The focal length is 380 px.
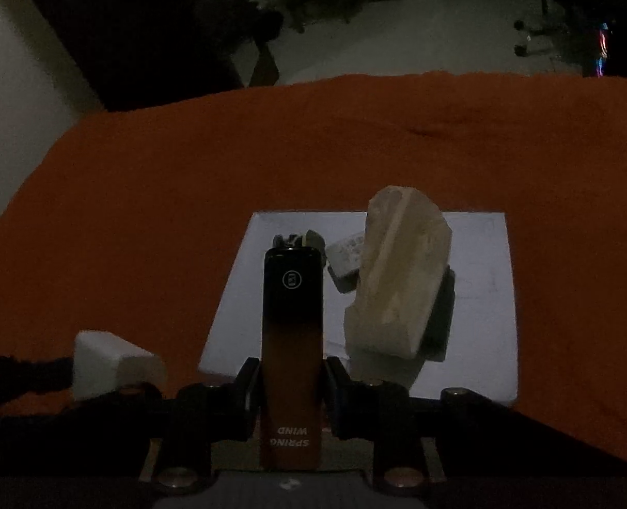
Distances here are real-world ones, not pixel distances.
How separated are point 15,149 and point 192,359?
1146 millimetres

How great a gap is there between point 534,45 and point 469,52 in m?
0.39

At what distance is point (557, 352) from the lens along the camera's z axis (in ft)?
1.27

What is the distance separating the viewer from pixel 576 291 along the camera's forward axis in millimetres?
423

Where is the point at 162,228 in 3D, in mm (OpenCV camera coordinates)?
(-280, -50, 677)

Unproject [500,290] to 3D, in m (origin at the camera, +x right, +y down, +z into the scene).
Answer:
(0.231, 0.042, 0.432)

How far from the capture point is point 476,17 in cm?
185.3

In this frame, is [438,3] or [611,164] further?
[438,3]

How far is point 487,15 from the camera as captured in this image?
1843mm

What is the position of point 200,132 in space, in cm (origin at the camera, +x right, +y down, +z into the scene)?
(-26.1, -28.9, 84.0)

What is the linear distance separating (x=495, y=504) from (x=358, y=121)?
29.58 inches

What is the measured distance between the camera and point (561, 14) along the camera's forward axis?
1.45m

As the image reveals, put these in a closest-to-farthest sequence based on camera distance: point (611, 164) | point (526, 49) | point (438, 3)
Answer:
1. point (611, 164)
2. point (526, 49)
3. point (438, 3)

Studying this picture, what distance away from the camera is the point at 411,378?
397mm

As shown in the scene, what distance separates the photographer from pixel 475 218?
50.2cm

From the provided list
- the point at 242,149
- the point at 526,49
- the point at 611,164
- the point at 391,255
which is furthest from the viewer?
the point at 526,49

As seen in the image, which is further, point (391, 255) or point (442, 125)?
point (442, 125)

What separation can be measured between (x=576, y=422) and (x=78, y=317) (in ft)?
2.55

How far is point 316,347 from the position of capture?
0.420 feet

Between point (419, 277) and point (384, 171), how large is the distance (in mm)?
294

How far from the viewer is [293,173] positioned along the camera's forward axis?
2.246 feet

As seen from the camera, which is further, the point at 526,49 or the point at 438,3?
the point at 438,3

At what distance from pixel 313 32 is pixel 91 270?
2171mm
